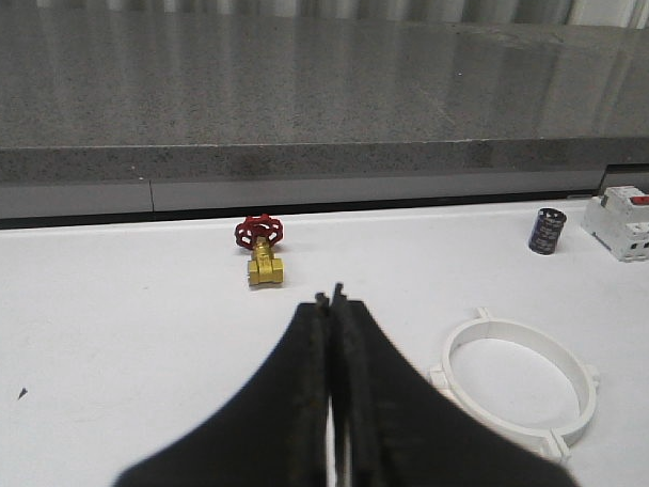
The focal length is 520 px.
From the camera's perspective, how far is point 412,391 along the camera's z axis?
3.24 inches

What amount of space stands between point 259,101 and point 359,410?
646 mm

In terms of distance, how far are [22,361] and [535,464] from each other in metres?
0.465

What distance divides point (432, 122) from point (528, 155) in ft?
0.419

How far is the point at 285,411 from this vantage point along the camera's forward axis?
0.250 ft

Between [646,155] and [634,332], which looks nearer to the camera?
[634,332]

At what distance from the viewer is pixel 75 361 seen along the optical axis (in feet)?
1.440

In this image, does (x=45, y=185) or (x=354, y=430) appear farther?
(x=45, y=185)

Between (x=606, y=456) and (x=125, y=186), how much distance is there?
51.7cm

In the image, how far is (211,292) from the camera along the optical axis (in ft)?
1.700

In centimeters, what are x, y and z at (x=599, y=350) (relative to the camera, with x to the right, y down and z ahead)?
(25.2, 9.8, 48.9)

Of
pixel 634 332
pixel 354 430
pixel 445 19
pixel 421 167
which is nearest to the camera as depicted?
pixel 354 430

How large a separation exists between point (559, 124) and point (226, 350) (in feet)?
1.721

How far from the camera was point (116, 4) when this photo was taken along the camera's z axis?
40.64 inches

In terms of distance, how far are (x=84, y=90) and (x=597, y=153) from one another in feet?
2.197

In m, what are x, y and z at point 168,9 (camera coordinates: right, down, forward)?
(-0.318, -0.476, 1.049)

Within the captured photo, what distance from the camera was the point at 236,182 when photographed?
605mm

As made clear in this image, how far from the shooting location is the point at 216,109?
65.0 cm

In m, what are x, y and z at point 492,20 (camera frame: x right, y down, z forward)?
(0.386, -0.511, 1.182)

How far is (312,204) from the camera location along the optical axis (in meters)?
0.648

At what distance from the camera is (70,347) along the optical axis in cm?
45.0

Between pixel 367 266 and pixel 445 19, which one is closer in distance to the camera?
pixel 367 266

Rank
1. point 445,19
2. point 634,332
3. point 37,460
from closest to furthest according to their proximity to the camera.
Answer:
point 37,460 → point 634,332 → point 445,19
